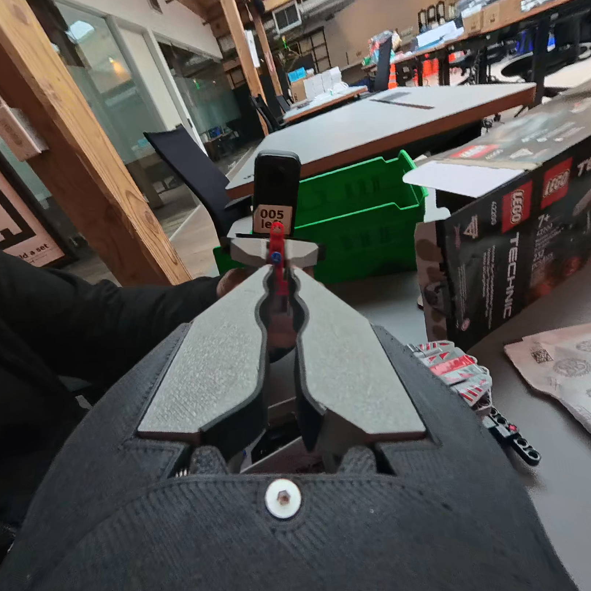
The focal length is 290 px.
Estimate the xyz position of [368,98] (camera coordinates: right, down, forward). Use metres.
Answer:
(0.389, -1.063, 1.614)

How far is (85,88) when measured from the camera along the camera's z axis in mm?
3293

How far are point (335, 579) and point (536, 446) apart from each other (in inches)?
9.17

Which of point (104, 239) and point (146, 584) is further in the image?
point (104, 239)

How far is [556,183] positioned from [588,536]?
23.1 cm

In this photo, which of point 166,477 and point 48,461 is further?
point 48,461

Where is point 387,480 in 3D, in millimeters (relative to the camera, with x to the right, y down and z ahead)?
(16, 33, 53)

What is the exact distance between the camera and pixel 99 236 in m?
0.941

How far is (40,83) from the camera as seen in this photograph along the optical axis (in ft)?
2.372

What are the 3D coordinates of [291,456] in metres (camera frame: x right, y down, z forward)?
(-0.003, 0.094, 0.171)

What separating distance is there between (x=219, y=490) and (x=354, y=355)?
1.91 inches

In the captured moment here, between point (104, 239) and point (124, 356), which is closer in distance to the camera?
point (124, 356)

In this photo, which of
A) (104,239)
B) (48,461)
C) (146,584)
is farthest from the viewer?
(104,239)

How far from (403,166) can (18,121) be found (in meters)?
0.930

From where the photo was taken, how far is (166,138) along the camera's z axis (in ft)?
4.089

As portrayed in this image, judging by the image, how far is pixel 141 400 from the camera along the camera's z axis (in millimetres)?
69

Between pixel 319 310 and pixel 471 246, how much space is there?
17.3cm

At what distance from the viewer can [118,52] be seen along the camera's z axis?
365.5 cm

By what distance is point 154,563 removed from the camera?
42mm

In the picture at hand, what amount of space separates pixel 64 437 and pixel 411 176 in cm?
47.6

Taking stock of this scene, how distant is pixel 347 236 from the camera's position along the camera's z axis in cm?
37.3

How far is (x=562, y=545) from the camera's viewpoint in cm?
16.5

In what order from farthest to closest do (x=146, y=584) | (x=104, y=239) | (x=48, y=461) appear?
(x=104, y=239) > (x=48, y=461) > (x=146, y=584)
